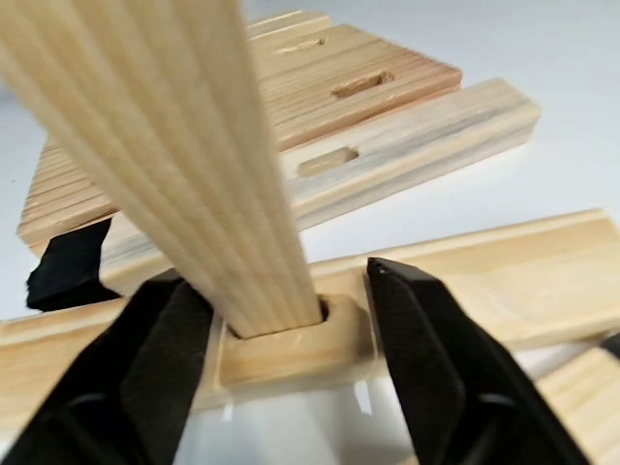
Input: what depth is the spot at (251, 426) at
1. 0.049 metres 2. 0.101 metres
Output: 2
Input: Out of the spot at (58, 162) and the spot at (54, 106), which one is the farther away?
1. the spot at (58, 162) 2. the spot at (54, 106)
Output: 1
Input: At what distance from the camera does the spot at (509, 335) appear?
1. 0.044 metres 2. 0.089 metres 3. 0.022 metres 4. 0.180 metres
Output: 2
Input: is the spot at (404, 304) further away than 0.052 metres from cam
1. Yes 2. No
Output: 1
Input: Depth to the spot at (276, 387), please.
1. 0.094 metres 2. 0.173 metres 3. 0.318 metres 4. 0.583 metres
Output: 1
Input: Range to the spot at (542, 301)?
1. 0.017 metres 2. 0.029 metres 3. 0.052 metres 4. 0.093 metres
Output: 4
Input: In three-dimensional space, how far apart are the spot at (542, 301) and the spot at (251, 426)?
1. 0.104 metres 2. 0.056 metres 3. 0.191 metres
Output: 1
